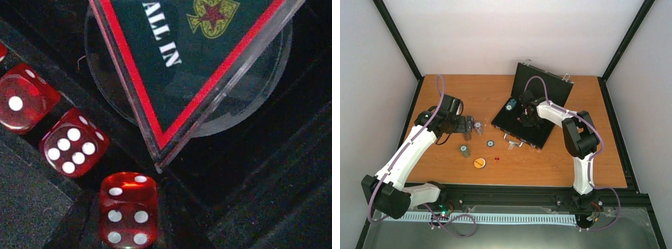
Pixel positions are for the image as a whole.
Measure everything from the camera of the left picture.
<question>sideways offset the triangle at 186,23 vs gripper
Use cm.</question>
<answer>Right: 1.6cm.</answer>
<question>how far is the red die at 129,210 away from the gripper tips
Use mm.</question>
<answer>19mm.</answer>
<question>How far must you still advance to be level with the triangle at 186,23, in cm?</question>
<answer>1.5cm.</answer>
